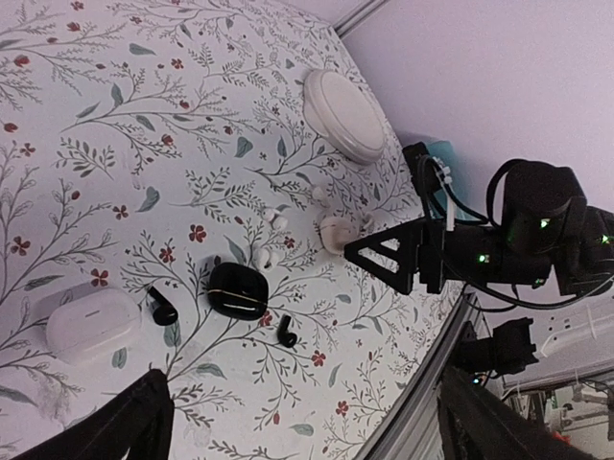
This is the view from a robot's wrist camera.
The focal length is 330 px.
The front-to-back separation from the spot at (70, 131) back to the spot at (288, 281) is 4in.
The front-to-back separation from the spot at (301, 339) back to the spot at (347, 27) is 16in.
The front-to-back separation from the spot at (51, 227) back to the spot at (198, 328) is 2in.
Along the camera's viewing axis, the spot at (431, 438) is 15in out.
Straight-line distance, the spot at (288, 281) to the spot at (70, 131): 10in.
